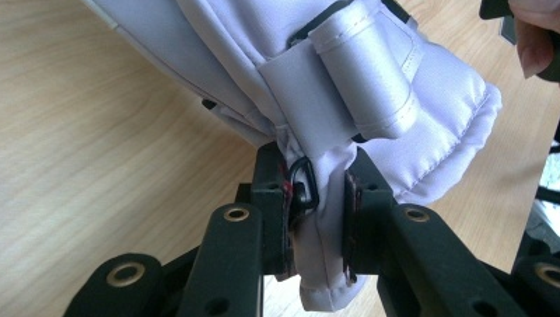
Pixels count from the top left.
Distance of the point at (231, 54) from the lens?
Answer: Estimated at 0.076 meters.
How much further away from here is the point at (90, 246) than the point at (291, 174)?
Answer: Roughly 0.055 meters farther from the camera.
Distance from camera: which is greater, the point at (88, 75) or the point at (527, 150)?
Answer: The point at (527, 150), by depth.
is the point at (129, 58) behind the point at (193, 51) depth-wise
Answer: yes
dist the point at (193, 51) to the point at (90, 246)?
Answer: Roughly 0.111 meters in a straight line.
